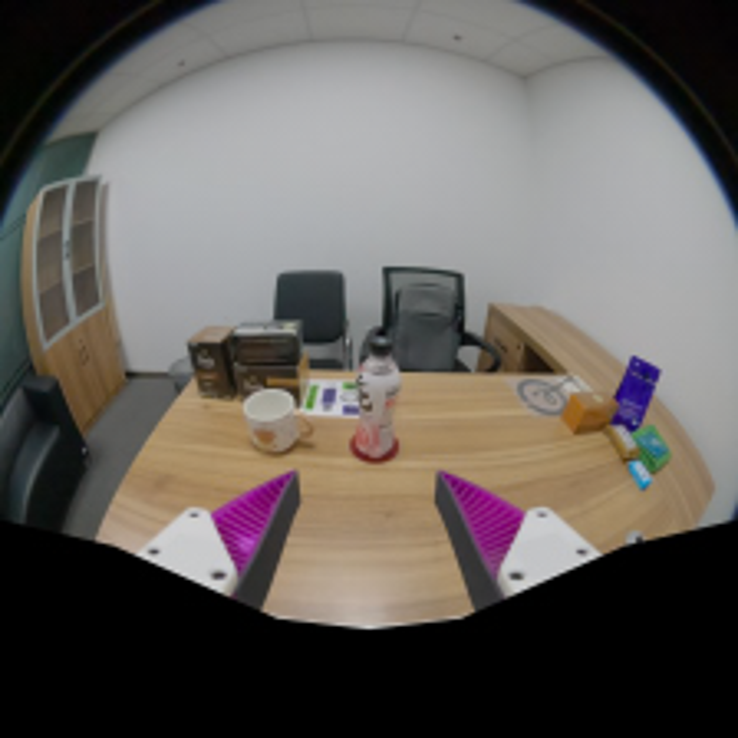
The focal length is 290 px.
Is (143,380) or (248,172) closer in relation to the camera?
(248,172)

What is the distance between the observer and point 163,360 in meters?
1.883

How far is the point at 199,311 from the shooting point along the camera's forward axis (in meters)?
1.729

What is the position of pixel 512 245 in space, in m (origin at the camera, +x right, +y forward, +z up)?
(0.944, 1.612, 0.810)

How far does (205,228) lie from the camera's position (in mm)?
1460

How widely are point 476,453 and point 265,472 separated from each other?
38.5 cm

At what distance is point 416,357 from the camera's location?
1.299m

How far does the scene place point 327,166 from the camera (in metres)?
1.350

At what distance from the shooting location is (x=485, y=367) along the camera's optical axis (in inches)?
60.72

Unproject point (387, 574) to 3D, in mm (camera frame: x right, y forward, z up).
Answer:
(23, 302, -269)

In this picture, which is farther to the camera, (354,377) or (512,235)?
(512,235)

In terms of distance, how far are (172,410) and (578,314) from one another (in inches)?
70.54

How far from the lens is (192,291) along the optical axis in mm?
1654

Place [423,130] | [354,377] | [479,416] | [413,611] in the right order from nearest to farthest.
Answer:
[413,611] < [479,416] < [354,377] < [423,130]

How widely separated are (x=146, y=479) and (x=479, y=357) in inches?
66.19

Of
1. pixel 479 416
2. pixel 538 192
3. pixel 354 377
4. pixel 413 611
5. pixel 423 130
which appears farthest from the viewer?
pixel 538 192

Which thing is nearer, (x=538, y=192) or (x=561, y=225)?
(x=561, y=225)

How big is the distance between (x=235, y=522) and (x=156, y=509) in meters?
0.418

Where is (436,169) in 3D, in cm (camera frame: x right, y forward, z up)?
(39.8, 137.9, 117.9)

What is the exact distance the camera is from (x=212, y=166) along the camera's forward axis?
1250 millimetres

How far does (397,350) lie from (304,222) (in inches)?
37.62

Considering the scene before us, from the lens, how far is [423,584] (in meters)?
0.287

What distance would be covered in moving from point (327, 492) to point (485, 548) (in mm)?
378
